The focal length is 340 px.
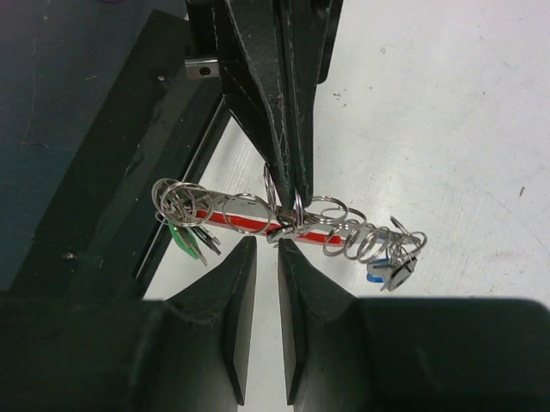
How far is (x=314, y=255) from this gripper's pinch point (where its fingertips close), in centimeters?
24.2

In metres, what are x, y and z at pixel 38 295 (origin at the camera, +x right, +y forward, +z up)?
(-0.274, 0.390, -0.106)

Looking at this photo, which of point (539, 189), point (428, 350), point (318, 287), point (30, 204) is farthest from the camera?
point (30, 204)

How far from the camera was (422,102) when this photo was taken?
40.5 centimetres

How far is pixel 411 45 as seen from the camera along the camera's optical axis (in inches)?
16.45

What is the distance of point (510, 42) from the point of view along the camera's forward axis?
16.22 inches

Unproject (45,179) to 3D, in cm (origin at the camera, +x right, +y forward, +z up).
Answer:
(-28.1, 41.5, 3.1)

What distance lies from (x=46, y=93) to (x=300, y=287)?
48.8 centimetres

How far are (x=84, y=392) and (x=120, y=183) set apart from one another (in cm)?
41.8

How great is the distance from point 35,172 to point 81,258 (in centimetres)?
12.7

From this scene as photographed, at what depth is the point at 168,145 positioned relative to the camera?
1.360 feet

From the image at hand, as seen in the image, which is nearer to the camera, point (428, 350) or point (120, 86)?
point (428, 350)

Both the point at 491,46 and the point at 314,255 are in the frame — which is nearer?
the point at 314,255

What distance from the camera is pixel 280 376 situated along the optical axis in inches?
14.31

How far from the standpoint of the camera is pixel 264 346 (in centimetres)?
36.9

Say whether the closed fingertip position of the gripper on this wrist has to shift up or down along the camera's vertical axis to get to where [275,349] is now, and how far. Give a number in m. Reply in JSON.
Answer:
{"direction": "down", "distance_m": 0.140}

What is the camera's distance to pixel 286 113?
5.41 inches

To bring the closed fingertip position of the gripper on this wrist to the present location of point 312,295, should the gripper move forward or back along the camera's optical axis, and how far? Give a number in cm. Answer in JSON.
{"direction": "back", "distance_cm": 6.5}

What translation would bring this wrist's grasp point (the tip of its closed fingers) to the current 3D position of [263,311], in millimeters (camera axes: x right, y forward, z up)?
(-8, 226, -99)

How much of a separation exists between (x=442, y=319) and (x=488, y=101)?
0.461 m

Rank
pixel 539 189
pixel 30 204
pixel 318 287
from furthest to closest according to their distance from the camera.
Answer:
1. pixel 30 204
2. pixel 539 189
3. pixel 318 287

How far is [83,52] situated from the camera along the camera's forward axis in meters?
0.442

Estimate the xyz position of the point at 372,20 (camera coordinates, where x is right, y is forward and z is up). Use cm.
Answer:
(12.6, 42.6, 23.5)

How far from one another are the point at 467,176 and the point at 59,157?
1.614 feet

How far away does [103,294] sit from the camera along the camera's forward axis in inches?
15.32

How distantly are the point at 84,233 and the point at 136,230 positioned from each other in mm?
63
